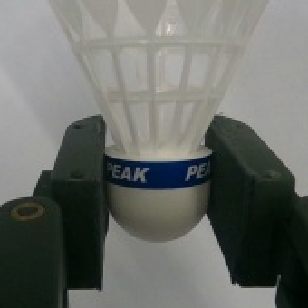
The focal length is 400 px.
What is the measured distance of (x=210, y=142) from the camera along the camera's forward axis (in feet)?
0.33

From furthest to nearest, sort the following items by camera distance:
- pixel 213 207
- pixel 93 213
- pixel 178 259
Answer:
pixel 178 259, pixel 213 207, pixel 93 213

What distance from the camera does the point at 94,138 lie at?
0.321ft

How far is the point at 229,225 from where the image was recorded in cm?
8.9

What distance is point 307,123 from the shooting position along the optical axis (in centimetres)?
18.4

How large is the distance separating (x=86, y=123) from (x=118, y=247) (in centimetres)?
7.9

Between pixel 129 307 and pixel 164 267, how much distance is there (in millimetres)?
23

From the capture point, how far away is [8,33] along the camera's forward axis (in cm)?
18.5

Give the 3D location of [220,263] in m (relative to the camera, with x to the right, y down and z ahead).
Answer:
(0.029, 0.048, 0.174)

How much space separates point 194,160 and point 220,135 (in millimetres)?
11

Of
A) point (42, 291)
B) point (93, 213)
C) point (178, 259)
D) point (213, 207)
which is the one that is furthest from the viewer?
point (178, 259)

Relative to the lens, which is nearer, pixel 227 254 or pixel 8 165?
pixel 227 254

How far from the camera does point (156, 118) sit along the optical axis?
0.09 m

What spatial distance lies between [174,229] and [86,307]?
0.308 feet

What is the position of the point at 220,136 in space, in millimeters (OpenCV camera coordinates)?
(16, -4, 97)

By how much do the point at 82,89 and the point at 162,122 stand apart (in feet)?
0.35

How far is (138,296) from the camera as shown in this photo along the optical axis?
0.17m

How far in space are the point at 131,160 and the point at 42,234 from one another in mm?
29

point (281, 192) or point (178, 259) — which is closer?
point (281, 192)

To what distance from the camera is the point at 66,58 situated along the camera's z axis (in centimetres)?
18.4

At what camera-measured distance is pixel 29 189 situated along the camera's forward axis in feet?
0.57

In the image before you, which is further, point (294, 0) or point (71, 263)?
point (294, 0)

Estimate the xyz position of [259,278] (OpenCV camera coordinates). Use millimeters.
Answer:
(22, 26, 85)
